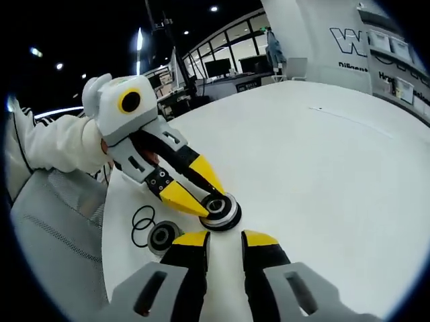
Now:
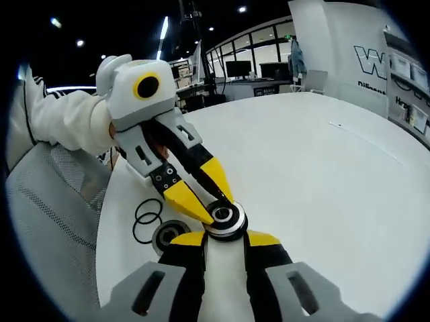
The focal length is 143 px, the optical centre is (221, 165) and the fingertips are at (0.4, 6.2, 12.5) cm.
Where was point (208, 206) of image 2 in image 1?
[202, 201]
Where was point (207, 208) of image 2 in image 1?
[202, 202]
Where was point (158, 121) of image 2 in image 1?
[145, 130]
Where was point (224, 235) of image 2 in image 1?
[218, 225]
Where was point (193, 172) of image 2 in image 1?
[183, 172]
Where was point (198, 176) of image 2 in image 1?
[189, 174]
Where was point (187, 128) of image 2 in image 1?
[172, 133]
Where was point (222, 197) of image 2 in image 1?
[213, 190]
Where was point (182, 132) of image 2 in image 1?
[168, 137]
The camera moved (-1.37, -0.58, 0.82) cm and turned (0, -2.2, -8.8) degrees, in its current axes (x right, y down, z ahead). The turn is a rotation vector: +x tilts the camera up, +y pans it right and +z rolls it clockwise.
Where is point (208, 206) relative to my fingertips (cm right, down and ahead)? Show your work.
In image 1: (202, 201)
Lens distortion: too large to triangulate
Depth ≈ 13.2 cm
Right of the camera ≈ -1.3 cm
Down from the camera ≈ 4.0 cm
Offset = (right, down, depth) - fingertips = (-1.3, 4.0, 13.2) - (0.4, 6.2, 12.5) = (-1.7, -2.2, 0.7) cm
Between the fingers? no
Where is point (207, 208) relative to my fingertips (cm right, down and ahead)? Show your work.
In image 1: (202, 202)
Lens distortion: too large to triangulate
Depth ≈ 13.1 cm
Right of the camera ≈ -1.3 cm
Down from the camera ≈ 4.1 cm
Offset = (right, down, depth) - fingertips = (-1.3, 4.1, 13.1) - (0.4, 6.2, 12.5) = (-1.7, -2.1, 0.6) cm
Between the fingers? no
